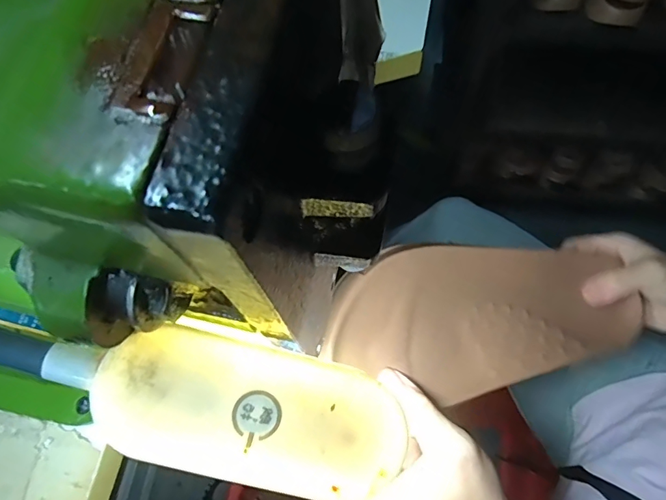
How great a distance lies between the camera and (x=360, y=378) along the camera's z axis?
0.123m

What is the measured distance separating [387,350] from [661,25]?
0.706m

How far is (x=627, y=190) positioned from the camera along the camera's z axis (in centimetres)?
101.2

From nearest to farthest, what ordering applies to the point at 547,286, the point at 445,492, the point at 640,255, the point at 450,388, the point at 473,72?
the point at 445,492
the point at 450,388
the point at 547,286
the point at 640,255
the point at 473,72

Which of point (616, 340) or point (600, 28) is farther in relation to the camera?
point (600, 28)

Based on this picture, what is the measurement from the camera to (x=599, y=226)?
3.706 feet

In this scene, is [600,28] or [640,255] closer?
[640,255]

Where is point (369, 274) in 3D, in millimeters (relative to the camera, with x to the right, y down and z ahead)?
(22, 15, 280)

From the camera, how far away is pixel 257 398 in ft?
0.384

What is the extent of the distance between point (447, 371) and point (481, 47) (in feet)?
2.090

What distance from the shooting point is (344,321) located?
265mm

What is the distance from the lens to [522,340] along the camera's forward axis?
1.034 feet

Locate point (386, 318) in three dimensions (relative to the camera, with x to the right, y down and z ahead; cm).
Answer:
(3.3, 4.3, 28.4)

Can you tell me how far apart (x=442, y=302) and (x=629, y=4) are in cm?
62.8

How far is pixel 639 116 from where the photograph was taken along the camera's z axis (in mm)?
825

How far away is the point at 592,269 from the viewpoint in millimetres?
369

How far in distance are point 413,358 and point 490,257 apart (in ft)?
0.311

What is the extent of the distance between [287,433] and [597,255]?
1.167 feet

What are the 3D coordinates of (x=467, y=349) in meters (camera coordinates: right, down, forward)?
(0.089, 0.066, 0.301)

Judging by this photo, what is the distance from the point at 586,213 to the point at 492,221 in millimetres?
623

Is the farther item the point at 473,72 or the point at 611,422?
the point at 473,72

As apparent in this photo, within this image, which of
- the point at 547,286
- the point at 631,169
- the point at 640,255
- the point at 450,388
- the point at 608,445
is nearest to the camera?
the point at 450,388

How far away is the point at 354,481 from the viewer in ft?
0.385
